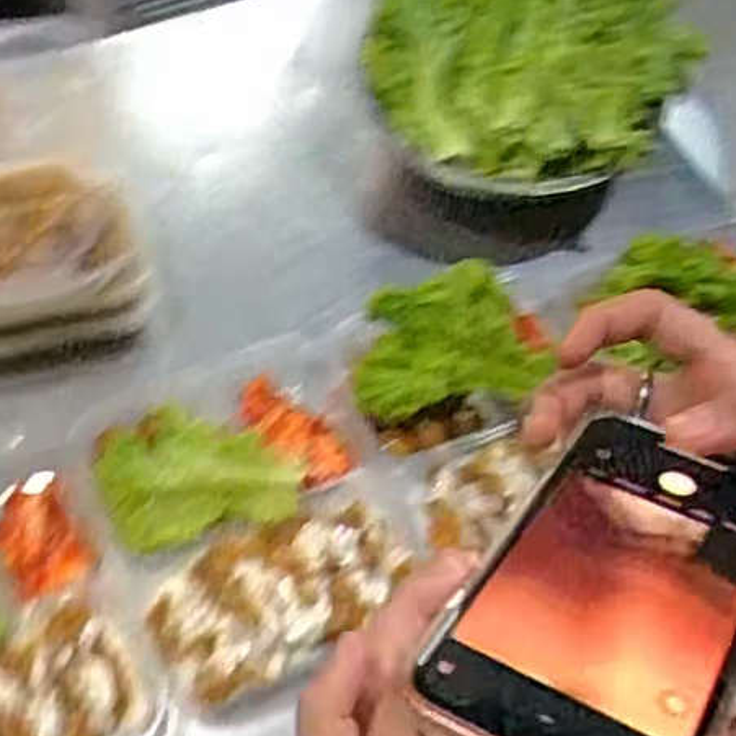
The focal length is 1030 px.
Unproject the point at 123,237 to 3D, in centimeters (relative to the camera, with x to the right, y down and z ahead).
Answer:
(-16.2, -8.6, 68.2)

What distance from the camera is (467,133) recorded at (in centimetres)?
77.7

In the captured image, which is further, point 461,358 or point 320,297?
point 320,297

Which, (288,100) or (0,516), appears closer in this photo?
(0,516)

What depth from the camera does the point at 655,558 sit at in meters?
0.308

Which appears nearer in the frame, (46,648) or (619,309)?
(619,309)

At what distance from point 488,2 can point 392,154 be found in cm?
14.4

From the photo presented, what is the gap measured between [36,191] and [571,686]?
19.94 inches

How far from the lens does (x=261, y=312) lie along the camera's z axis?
0.794m

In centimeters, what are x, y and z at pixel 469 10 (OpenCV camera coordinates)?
(7.8, -27.5, 80.6)

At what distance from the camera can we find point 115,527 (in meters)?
0.619

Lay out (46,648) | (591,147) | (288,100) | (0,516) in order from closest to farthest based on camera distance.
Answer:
(46,648) → (0,516) → (591,147) → (288,100)

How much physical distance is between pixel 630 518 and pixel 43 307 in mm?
457

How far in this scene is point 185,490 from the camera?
0.636 metres

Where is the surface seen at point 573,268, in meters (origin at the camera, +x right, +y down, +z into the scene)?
(0.153, -0.074, 0.774)

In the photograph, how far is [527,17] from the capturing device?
2.647 feet

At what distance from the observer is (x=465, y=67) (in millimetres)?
802

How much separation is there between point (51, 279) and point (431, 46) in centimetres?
35.4

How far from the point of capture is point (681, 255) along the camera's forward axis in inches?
28.49

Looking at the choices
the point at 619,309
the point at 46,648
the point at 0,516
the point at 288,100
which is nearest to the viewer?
the point at 619,309

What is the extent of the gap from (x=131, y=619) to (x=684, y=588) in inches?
15.08

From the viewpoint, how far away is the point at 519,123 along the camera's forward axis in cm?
77.6

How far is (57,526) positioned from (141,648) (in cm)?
11.4
